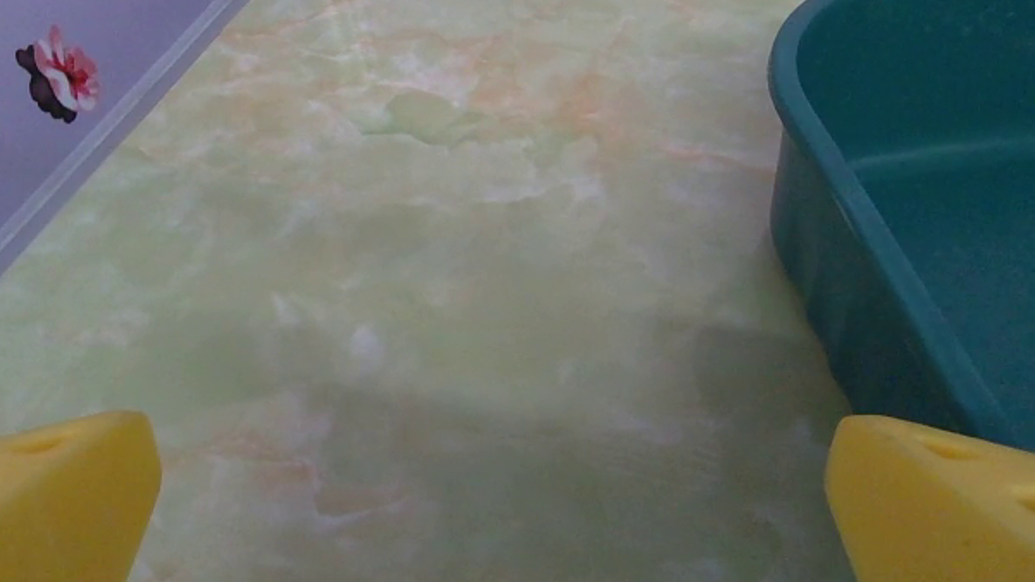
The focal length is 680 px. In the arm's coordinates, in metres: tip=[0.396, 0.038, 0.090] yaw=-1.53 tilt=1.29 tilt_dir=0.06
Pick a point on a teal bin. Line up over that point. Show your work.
Teal bin: pixel (903, 76)
Where the gripper would land: (518, 571)
Error right in the image ~ 0.114 m
Error up in the image ~ 0.114 m
Image right, in the arm's axes = (cos(yaw), sin(yaw)) = (cos(-1.53), sin(-1.53)) = (0.041, -0.999)
Image up, in the arm's axes = (-sin(yaw), cos(yaw)) = (0.999, 0.041)
Move = error right * image right + error up * image up = 0.114 * (0.041, -0.999) + 0.114 * (0.999, 0.041) = (0.119, -0.109) m
Target = tip + move = (0.396, 0.038) + (0.119, -0.109) = (0.515, -0.071) m
Length of the move = sqrt(0.119**2 + (-0.109)**2) = 0.161 m
Lined up to begin with (within 0.02 m)? 0.161 >= 0.02, so no
